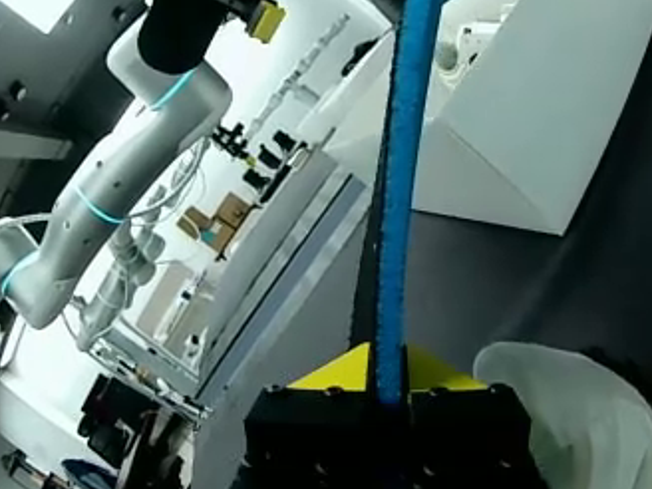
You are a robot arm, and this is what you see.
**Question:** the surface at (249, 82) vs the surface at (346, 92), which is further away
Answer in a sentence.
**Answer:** The surface at (249, 82) is further away.

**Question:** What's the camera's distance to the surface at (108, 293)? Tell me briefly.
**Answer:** Depth: 163.4 cm.

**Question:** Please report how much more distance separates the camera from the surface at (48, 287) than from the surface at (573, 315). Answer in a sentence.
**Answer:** Depth difference is 28.6 cm.

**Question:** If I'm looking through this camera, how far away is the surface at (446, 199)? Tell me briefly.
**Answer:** Close to 41.0 cm.

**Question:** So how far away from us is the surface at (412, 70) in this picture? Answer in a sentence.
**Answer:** Its depth is about 7.4 cm.

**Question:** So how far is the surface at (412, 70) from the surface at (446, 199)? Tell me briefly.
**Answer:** About 35.2 cm.

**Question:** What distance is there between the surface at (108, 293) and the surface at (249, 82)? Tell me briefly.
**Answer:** Roughly 332.4 cm in a straight line.

